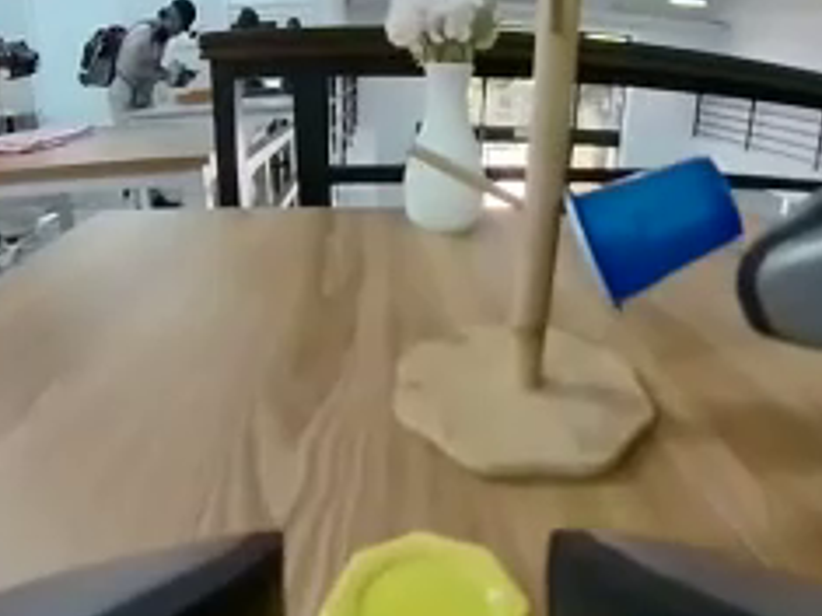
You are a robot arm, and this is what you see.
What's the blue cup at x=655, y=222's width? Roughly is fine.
5 cm
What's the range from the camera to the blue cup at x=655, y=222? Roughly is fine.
24 cm
